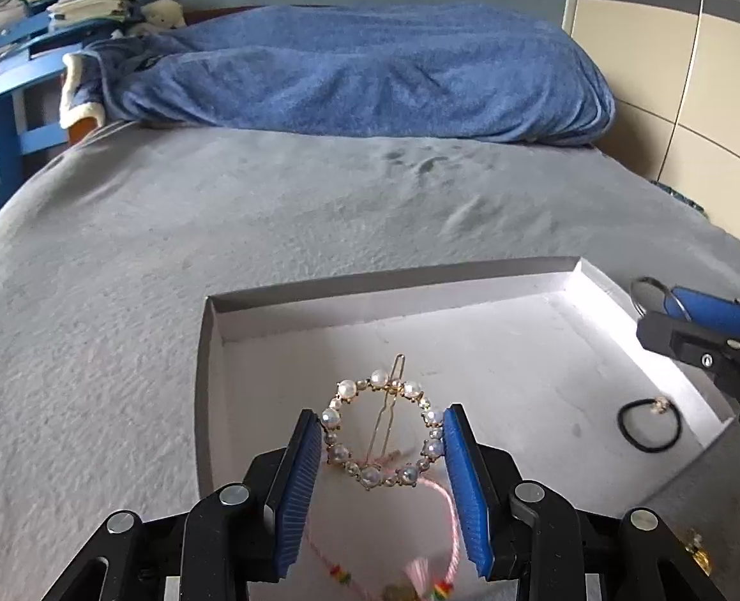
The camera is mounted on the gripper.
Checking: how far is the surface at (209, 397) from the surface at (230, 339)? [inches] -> Just about 2.6 in.
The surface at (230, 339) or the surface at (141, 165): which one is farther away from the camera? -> the surface at (141, 165)
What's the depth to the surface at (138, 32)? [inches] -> 39.7 in or so.
